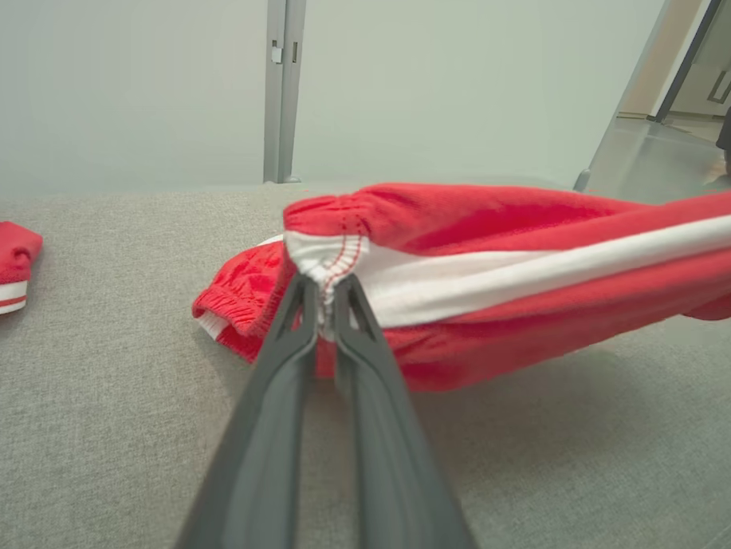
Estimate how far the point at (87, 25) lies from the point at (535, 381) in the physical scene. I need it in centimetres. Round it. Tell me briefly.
Straight-line distance, the point at (535, 381) to the point at (87, 25): 69 centimetres.
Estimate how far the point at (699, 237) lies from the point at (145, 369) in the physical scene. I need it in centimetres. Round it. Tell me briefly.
Straight-line distance, the point at (145, 369) to the point at (699, 237): 25 centimetres.
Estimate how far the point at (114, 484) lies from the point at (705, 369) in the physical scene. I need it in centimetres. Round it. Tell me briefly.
Straight-line distance, the point at (705, 369) to the point at (114, 484): 40 centimetres.
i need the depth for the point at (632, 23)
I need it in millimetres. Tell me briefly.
The point at (632, 23) appears at a camera distance of 970 millimetres.
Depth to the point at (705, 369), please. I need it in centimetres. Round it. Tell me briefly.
The distance between the lens and the point at (705, 369) is 32 centimetres.
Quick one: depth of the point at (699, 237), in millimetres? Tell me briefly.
The range from the camera to the point at (699, 237) is 140 millimetres.
